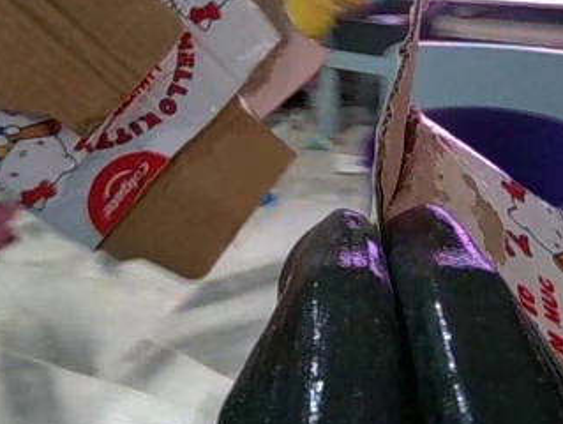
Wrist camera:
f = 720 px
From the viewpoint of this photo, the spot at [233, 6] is 24 centimeters away.
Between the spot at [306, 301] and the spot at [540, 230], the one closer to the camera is the spot at [306, 301].
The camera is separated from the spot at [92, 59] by 24 centimeters.
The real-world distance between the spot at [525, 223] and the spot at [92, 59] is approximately 15 centimeters.
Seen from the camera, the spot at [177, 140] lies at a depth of 25 centimeters.
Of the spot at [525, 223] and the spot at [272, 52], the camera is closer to the spot at [525, 223].
